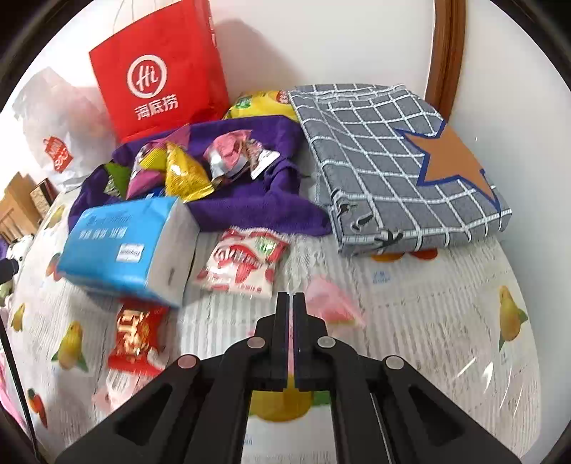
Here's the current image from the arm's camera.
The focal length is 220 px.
Question: To bring the white-and-red packet at (243, 262) to the pink snack packet at (332, 302), should the robot move it toward the left or the right side of the image?
A: right B: left
Answer: A: right

Question: When the white-and-red packet at (243, 262) is moved over to the large yellow bag at (261, 104), does it end up farther from the camera or closer to it?
A: closer B: farther
Answer: B: farther

Question: When the pink snack packet at (332, 302) is moved to the red packet at (137, 334), does it go right or left in the photo?
A: left B: right
Answer: A: left

Question: Which horizontal direction in the frame leads the large yellow bag at (261, 104) to the folded grey checked cloth at (393, 157)?
A: right B: left
Answer: A: right

